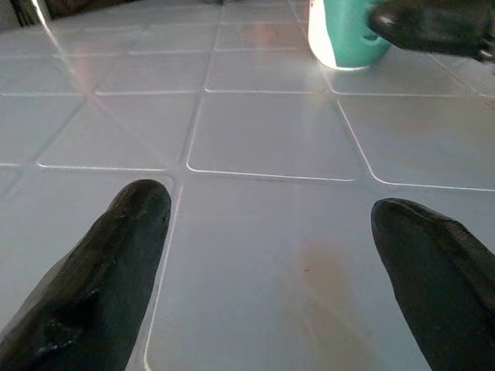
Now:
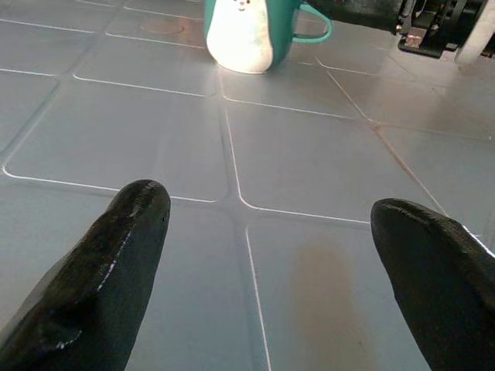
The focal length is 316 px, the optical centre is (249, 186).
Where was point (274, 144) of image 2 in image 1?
[391, 128]
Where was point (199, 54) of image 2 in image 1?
[299, 56]
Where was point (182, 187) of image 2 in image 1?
[321, 169]
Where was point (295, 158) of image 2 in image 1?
[415, 139]
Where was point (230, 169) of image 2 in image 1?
[358, 153]
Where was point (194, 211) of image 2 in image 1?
[338, 188]
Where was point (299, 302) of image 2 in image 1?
hidden
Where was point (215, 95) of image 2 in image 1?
[325, 91]
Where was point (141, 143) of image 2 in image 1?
[278, 138]
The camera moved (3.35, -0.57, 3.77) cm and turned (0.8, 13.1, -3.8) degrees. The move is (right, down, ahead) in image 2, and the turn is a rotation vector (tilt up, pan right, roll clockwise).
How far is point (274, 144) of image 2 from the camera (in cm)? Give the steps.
Same point in image 1: (391, 128)
Lens distortion: small
With the camera's turn undone = (391, 128) rotated by (-0.8, -13.1, 3.8) degrees = (314, 143)
Parallax in x = 314 − 274 = 40 px
Pixels from centre = 314 − 249 = 65 px
Depth = (focal length × move right − pixels from centre × move ahead) / parallax = (316 × 3.35 − 65 × 3.77) / 40 = (1058.6 − 245.05) / 40 = 813.55 / 40 = 20.3 cm
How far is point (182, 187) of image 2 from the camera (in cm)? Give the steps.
Same point in image 1: (321, 169)
Lens distortion: small
With the camera's turn undone = (321, 169) rotated by (-0.8, -13.1, 3.8) degrees = (248, 176)
Parallax in x = 248 − 182 = 66 px
Pixels from centre = 248 − 249 = -1 px
Depth = (focal length × move right − pixels from centre × move ahead) / parallax = (316 × 3.35 − (-1) × 3.77) / 66 = (1058.6 − (-3.77)) / 66 = 1062.37 / 66 = 16.1 cm
